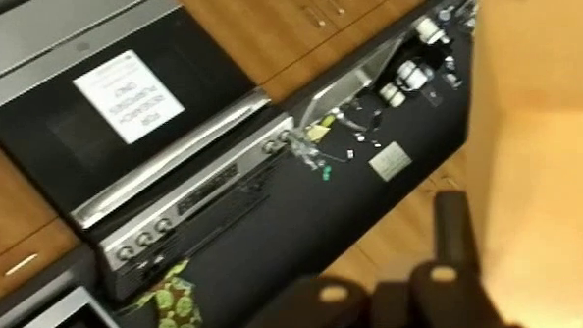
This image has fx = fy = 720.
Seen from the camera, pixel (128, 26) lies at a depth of 2.64 m.
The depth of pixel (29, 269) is 2.33 m.
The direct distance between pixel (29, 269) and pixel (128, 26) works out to 0.88 m.
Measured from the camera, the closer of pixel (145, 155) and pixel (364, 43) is pixel (145, 155).
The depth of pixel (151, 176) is 2.43 m.
